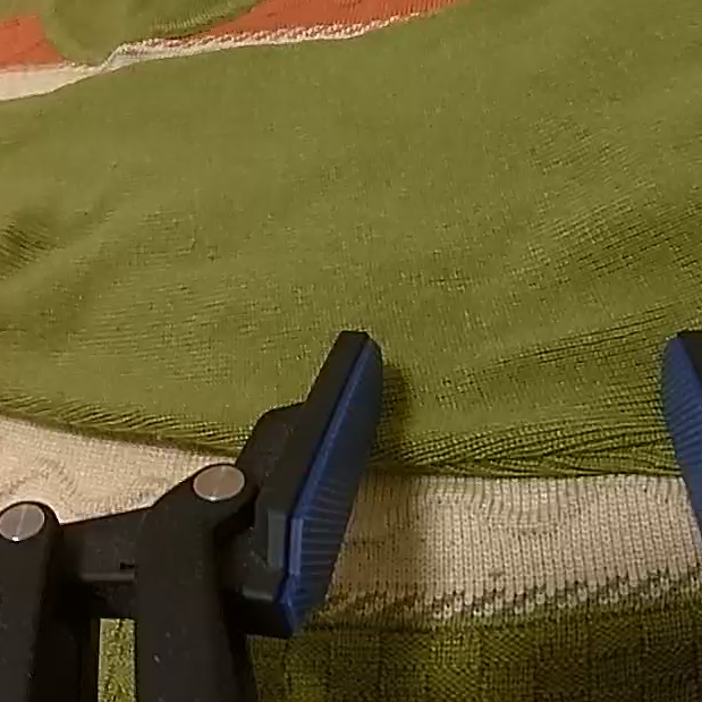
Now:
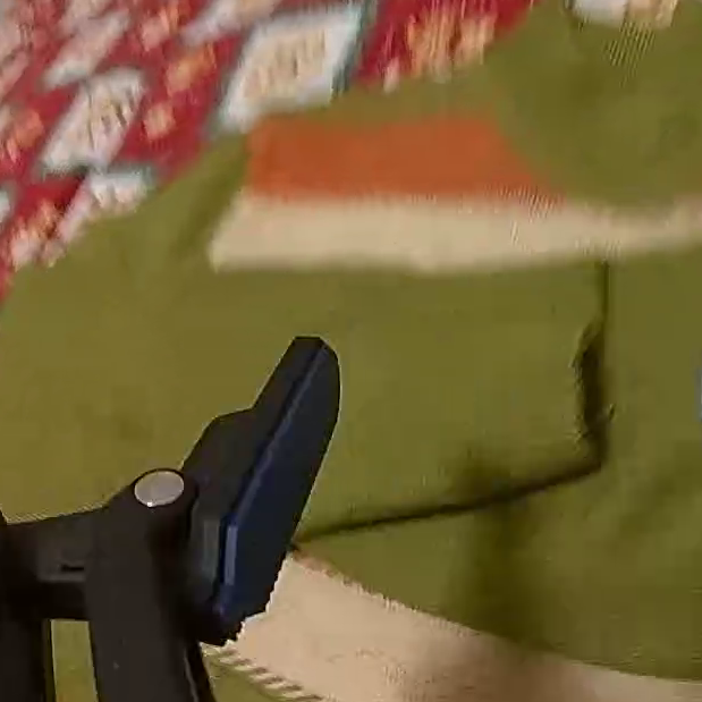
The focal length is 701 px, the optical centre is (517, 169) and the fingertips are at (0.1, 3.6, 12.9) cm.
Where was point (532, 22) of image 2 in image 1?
out of view
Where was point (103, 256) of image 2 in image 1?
out of view
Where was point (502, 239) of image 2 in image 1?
[9, 87]
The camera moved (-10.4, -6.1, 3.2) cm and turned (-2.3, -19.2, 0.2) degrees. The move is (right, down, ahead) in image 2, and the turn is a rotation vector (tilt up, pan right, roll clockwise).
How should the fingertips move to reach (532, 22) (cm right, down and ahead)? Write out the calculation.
In image 1: out of view, so can't triangulate
Depth by eye ≈ 27.6 cm
Right of the camera = (x − centre x) × depth ÷ focal length = (532 − 517) × 27.6 ÷ 701 = 0.6 cm
Down from the camera = (y − centre y) × depth ÷ focal length = (22 − 169) × 27.6 ÷ 701 = -5.8 cm
Offset = (right, down, depth) − fingertips = (0.6, -5.8, 27.6) − (0.1, 3.6, 12.9) = (0.5, -9.4, 14.7) cm
If I closed now, would that point be between the fingertips? no
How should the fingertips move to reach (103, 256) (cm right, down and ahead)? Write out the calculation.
In image 1: out of view, so can't triangulate
Depth by eye ≈ 28.4 cm
Right of the camera ≈ -19.3 cm
Down from the camera ≈ 4.1 cm
Offset = (right, down, depth) − fingertips = (-19.3, 4.1, 28.4) − (0.1, 3.6, 12.9) = (-19.4, 0.5, 15.5) cm
If I closed now, would that point be between the fingertips? no
